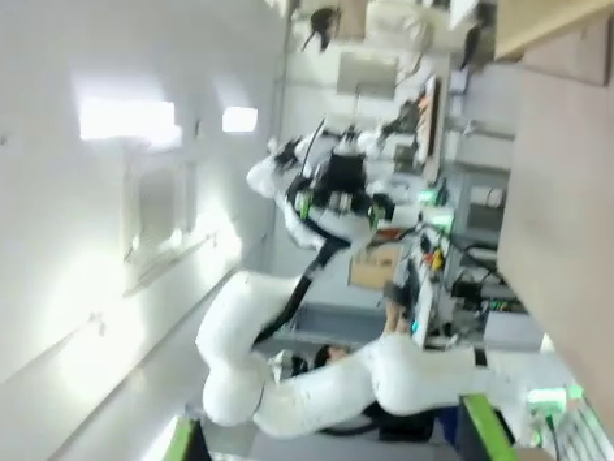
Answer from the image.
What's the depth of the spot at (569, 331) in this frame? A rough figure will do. Around 60 centimeters.
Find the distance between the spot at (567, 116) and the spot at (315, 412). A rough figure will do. Around 68 centimeters.
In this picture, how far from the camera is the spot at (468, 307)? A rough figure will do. Around 230 centimeters.
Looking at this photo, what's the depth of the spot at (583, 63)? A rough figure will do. Around 58 centimeters.
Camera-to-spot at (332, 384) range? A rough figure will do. Around 86 centimeters.
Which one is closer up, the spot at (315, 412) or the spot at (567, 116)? The spot at (567, 116).
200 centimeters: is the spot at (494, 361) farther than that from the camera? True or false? False.
